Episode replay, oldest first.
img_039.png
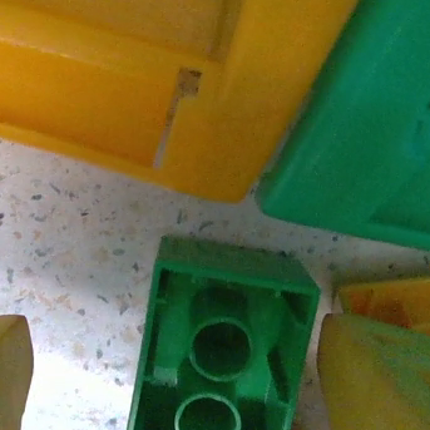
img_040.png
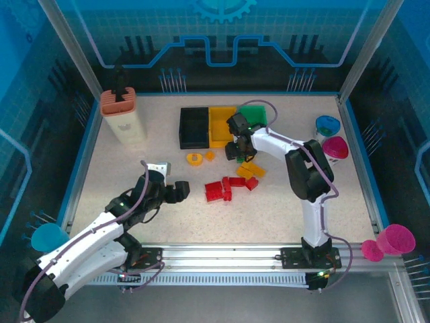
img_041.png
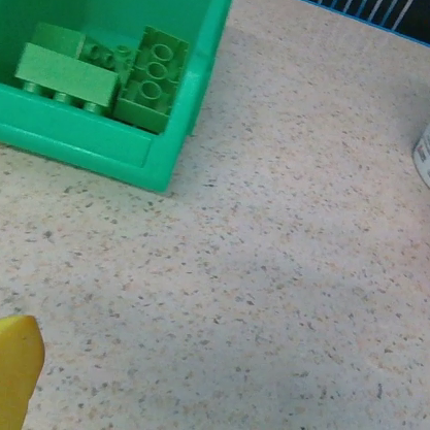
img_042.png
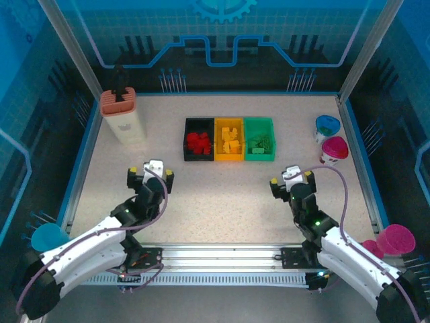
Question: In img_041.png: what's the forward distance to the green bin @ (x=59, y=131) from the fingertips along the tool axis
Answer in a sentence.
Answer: The approach-axis offset between the TCP and the green bin @ (x=59, y=131) is 12.5 cm.

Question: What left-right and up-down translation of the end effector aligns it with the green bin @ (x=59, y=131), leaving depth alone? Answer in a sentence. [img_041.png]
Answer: Aligning the claw with the green bin @ (x=59, y=131) in the gripper frame takes 9.1 cm to the left and 0.7 cm up.

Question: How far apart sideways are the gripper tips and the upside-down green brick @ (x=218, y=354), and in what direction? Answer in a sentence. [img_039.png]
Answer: Centering the tool tip on the upside-down green brick @ (x=218, y=354) calls for a sideways translation of 0.9 cm to the right.

